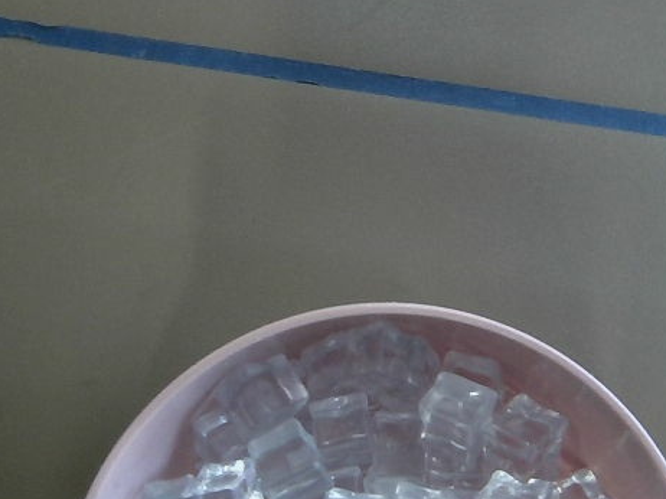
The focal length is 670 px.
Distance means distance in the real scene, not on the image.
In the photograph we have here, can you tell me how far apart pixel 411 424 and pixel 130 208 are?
16.3 centimetres

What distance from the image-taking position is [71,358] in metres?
0.311

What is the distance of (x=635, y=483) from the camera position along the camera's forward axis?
220mm

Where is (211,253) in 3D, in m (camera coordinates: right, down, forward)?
(-0.056, 0.002, 0.310)

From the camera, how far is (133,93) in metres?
0.314

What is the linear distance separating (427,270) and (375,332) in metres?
0.078

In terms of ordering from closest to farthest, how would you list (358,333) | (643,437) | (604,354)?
(643,437)
(358,333)
(604,354)

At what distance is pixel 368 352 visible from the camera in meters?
0.240

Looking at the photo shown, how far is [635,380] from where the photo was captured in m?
0.299

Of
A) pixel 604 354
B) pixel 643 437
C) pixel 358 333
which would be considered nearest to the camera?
pixel 643 437

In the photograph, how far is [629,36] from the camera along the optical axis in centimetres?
30.5

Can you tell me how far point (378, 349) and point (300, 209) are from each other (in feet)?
0.311

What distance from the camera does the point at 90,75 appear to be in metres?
0.315

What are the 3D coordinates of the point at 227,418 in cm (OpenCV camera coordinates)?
(-3.9, 6.3, 24.8)

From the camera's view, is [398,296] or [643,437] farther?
[398,296]

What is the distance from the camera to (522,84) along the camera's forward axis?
1.005ft

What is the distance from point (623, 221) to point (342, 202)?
0.130 m

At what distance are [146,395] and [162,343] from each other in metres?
0.025

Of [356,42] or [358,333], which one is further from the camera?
[356,42]

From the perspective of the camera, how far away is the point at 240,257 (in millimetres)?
309

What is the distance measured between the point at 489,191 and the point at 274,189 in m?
0.099

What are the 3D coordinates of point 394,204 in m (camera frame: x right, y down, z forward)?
(0.028, -0.021, 0.307)

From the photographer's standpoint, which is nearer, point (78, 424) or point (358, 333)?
point (358, 333)
